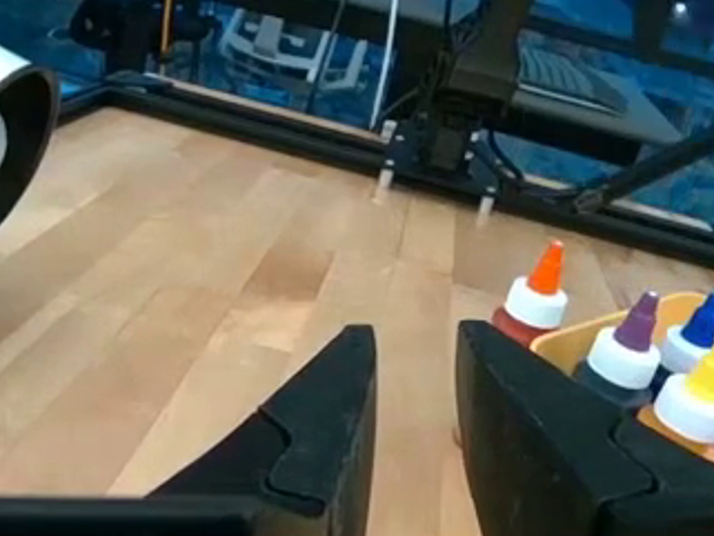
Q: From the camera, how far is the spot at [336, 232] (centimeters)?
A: approximately 61.0 centimeters
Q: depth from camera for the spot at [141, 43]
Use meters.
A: approximately 2.173 meters
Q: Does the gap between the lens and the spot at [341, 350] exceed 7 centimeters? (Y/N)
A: Y
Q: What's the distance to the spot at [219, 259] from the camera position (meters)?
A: approximately 0.517 meters
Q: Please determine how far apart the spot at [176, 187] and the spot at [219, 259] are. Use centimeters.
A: approximately 12.6 centimeters
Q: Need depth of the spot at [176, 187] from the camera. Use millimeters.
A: approximately 612 millimeters
